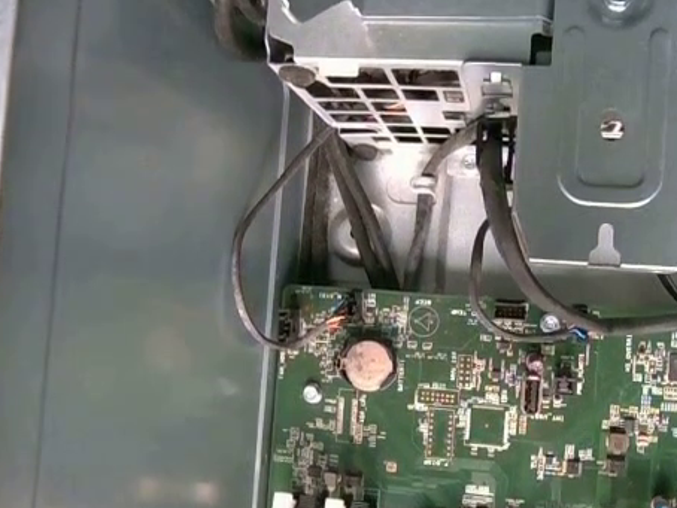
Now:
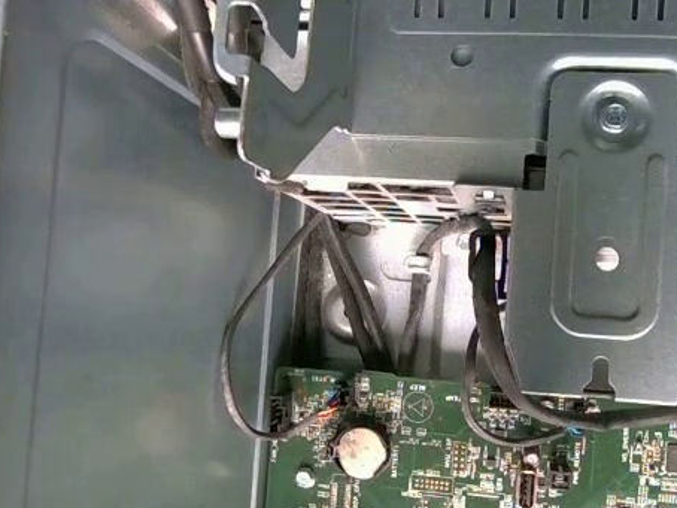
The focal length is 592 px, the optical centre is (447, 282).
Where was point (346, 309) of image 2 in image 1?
[352, 229]
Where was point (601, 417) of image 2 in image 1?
[605, 321]
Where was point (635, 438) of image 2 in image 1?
[638, 349]
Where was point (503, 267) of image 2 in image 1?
[509, 155]
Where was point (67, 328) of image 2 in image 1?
[89, 181]
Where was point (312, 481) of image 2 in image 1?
[319, 397]
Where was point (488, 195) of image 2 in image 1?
[496, 79]
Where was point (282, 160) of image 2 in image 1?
[301, 0]
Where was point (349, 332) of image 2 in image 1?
[356, 254]
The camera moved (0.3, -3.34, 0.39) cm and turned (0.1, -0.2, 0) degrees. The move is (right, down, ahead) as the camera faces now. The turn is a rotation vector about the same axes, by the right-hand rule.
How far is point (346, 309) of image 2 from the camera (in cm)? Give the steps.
In image 1: (352, 229)
Lens distortion: small
Corrected for the turn = (352, 229) rotated by (-0.1, 0.2, 0) degrees = (354, 230)
Shift in y = 230 - 309 = -79 px
Pixels from centre = 230 - 282 = -52 px
Depth = (focal length · move down - pixels from centre · move ahead) / shift = (592 · (-3.34) - (-52) · 0.39) / (-79) = (-1977.28 - (-20.28)) / (-79) = -1957 / (-79) = 24.8 cm
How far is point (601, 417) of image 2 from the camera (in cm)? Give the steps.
In image 1: (605, 321)
Lens distortion: small
Corrected for the turn = (605, 321) rotated by (-0.1, 0.2, 0) degrees = (607, 322)
Shift in y = 322 - 417 = -95 px
Pixels from centre = 322 - 282 = 40 px
Depth = (focal length · move down - pixels from centre · move ahead) / shift = (592 · (-3.34) - 40 · 0.39) / (-95) = (-1977.28 - 15.6) / (-95) = -1992.88 / (-95) = 21.0 cm
